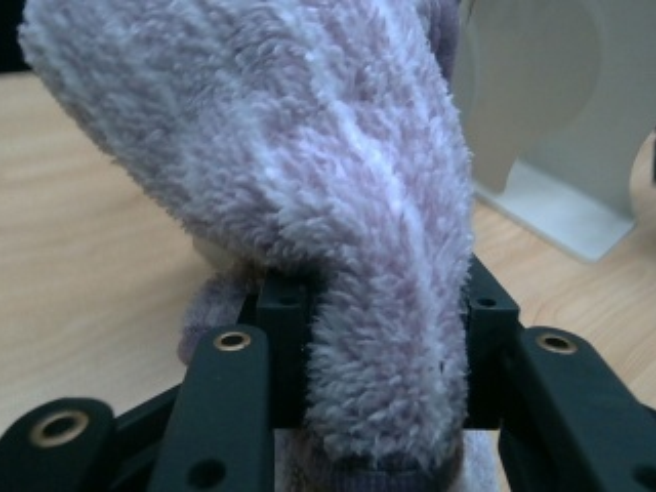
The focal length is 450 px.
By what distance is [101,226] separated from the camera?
0.908 feet

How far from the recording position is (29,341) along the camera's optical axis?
0.686ft

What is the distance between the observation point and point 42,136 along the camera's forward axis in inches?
13.58

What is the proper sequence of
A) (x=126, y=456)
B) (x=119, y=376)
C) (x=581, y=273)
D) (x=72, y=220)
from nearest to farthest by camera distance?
1. (x=126, y=456)
2. (x=119, y=376)
3. (x=72, y=220)
4. (x=581, y=273)

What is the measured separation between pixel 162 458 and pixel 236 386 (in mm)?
14

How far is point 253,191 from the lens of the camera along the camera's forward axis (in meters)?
0.08

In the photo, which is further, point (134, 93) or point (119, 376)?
point (119, 376)

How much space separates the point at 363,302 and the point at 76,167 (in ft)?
1.04

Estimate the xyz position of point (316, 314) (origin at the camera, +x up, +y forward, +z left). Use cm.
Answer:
(-1.3, 8.1, 0.2)

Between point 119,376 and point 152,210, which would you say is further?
point 152,210

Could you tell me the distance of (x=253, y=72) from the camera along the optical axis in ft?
0.27

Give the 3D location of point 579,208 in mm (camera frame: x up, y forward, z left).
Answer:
(31, 364, -206)

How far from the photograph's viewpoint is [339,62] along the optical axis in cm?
8.1

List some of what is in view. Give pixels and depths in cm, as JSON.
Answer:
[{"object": "fuzzy lilac sock", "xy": [300, 206], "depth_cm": 7.7}]

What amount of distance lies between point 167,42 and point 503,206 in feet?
1.05

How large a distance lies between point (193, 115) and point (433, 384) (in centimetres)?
6.4

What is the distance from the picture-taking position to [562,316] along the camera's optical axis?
0.878ft

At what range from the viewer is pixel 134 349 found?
21.4cm
